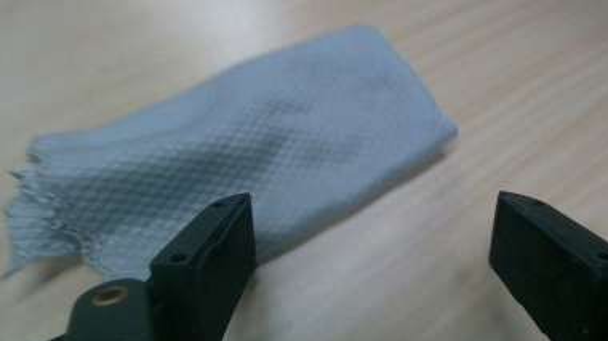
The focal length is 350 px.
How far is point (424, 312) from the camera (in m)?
0.11
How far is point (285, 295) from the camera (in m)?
0.11
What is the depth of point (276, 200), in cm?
10.3
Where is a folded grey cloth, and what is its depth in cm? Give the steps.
Location: (240, 168)
Edge pixels: (12, 250), (431, 97)
Size in the image = √((431 - 12)² + (250 - 97)²) = 446 px
Real size ≈ 14.3 cm
Distance from the camera = focal length × real size / size in the image = 350 × 14.3 / 446 = 11.2 cm
